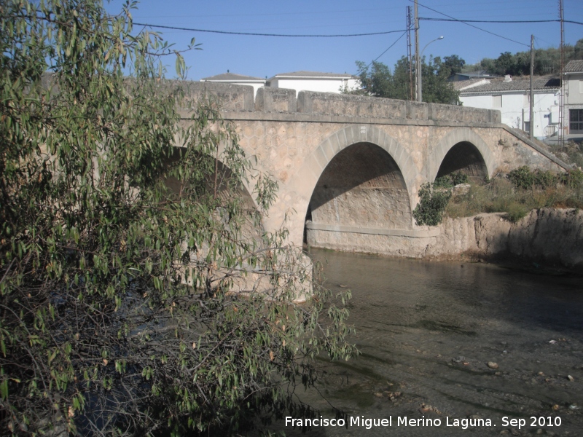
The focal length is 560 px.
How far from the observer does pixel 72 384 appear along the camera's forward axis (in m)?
3.66

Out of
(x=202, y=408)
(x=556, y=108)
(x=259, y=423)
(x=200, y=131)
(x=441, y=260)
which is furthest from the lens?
(x=556, y=108)

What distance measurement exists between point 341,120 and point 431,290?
381 centimetres

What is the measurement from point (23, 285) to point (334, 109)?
7828 mm

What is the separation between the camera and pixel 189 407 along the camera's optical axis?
3.81 meters

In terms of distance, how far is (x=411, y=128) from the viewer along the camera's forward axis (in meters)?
13.2

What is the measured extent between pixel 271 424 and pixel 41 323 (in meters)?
3.04

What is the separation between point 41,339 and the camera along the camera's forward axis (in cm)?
340

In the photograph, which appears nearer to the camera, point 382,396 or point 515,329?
point 382,396

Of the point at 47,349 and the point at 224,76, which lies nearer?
the point at 47,349

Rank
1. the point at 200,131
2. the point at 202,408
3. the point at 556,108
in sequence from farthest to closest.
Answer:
1. the point at 556,108
2. the point at 200,131
3. the point at 202,408

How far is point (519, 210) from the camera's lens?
13.5 metres

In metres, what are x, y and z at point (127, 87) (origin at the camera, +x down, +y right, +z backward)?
(-1.59, -1.99, -6.84)

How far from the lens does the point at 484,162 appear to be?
55.5 ft

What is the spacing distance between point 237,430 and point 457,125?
12367 mm

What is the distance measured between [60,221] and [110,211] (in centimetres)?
33

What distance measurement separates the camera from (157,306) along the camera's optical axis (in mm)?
4324

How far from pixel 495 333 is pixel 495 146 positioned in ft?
34.3

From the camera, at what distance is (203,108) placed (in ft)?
16.2

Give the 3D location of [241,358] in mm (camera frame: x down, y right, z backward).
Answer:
(1068, -380, -4293)

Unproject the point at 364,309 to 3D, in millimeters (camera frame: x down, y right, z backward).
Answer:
(1608, 1285, -9992)

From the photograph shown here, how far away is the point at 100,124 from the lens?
3.96 metres

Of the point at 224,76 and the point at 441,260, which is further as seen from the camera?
the point at 224,76
